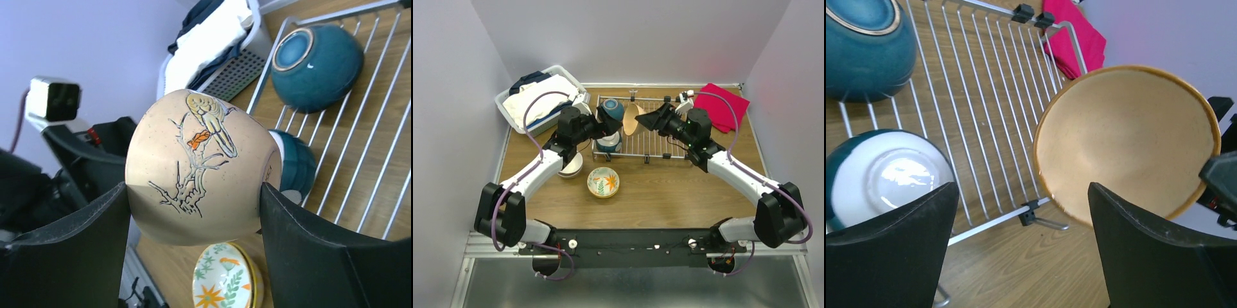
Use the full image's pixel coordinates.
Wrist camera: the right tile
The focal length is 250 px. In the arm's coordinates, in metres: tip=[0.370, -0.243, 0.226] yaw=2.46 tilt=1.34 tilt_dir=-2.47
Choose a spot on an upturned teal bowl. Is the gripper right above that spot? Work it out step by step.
Upturned teal bowl: pixel (864, 45)
Going straight down, the gripper lands at: (909, 221)
Error right in the picture: about -0.090 m
Error up in the picture: about 0.121 m
Picture right, in the arm's axes = (cos(yaw), sin(yaw)) = (cos(2.46), sin(2.46)) = (-0.777, 0.630)
Picture up, in the arm's axes = (-sin(yaw), cos(yaw)) = (-0.630, -0.777)
Move = error right * picture right + error up * picture up = -0.090 * (-0.777, 0.630) + 0.121 * (-0.630, -0.777) = (-0.006, -0.151) m
Target = tip + move = (0.370, -0.243) + (-0.006, -0.151) = (0.364, -0.394) m
Distance to move = sqrt((-0.006)^2 + (-0.151)^2) = 0.151 m
Lined up (within 0.02 m)? 0.151 >= 0.02, so no
